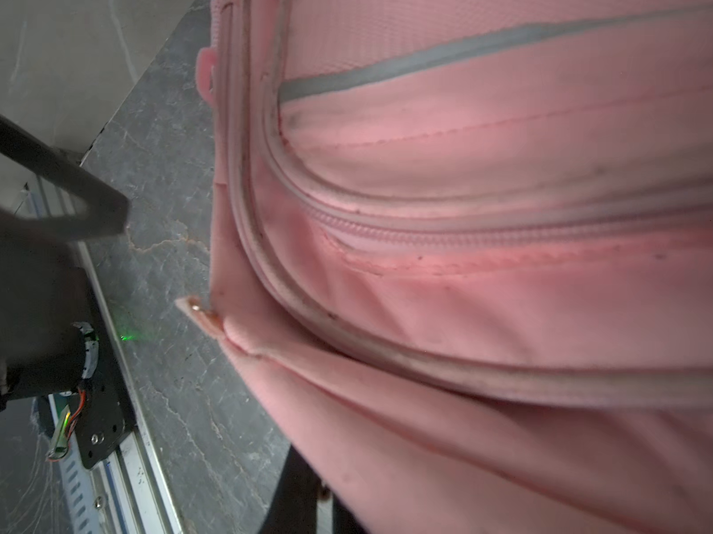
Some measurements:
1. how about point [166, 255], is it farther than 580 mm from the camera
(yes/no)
No
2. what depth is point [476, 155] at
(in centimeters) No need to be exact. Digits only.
9
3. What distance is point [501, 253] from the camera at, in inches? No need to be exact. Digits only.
3
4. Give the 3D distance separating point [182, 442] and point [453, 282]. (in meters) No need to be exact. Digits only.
0.27
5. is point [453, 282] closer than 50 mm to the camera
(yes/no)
No
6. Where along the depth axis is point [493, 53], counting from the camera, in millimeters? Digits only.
93
